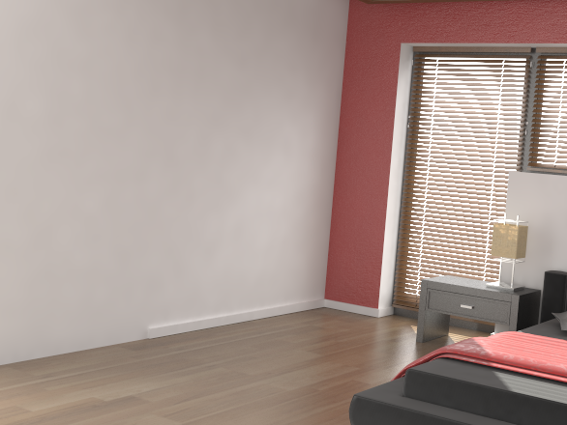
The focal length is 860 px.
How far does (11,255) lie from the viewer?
4.51 m

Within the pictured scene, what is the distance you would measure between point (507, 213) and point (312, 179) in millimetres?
1535

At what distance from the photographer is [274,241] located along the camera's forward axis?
20.5ft

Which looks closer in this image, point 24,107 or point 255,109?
point 24,107

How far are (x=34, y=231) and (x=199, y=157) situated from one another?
4.18ft

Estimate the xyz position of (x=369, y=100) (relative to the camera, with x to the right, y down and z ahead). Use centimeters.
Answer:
(66, -87, 659)

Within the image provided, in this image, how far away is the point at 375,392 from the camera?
3.74m

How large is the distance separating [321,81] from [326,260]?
1.41m

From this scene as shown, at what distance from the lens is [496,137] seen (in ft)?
20.4

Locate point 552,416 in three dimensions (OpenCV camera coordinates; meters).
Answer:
(1.05, 0.80, 3.31)

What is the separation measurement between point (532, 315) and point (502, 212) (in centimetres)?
94

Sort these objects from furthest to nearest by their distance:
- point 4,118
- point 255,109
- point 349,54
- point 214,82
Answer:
point 349,54
point 255,109
point 214,82
point 4,118

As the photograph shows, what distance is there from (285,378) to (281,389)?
231 millimetres

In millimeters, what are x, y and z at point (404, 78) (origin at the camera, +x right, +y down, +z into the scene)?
(932, -1031, 6517)

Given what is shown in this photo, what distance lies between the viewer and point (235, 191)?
5845 mm

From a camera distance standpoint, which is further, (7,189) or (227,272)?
(227,272)

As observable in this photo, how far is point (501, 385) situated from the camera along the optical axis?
3.50 m

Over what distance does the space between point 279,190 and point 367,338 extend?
4.13ft

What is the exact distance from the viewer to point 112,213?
16.4ft

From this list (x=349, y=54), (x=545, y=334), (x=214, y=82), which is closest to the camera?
(x=545, y=334)

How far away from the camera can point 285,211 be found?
6.32 meters

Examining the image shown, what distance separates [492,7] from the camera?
5.97 m
